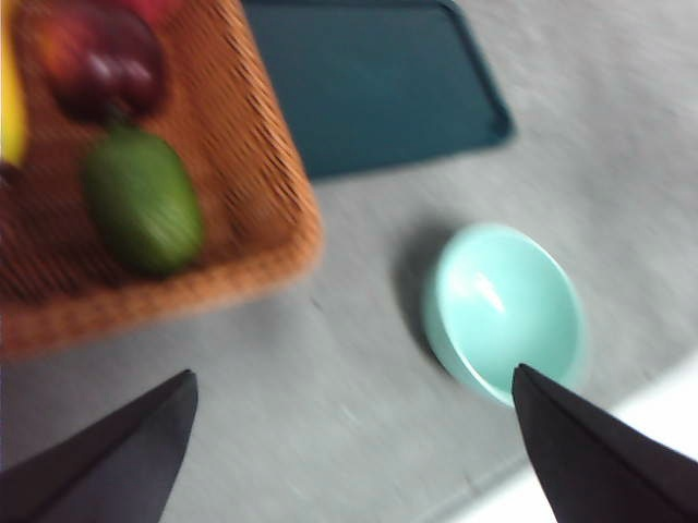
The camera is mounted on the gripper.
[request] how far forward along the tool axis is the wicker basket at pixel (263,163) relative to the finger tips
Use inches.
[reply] approximately 7.7 inches
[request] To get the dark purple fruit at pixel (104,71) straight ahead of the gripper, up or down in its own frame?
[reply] up
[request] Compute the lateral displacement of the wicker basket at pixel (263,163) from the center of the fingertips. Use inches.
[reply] 2.3 inches to the left
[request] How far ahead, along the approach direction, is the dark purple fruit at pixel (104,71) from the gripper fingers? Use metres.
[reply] approximately 0.175 metres
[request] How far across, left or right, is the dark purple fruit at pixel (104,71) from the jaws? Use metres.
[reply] 0.134 metres to the left
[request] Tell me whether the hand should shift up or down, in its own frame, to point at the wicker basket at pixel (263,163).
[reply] up
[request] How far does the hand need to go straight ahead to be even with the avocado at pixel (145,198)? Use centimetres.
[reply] approximately 13.6 centimetres
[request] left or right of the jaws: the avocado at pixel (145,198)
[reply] left
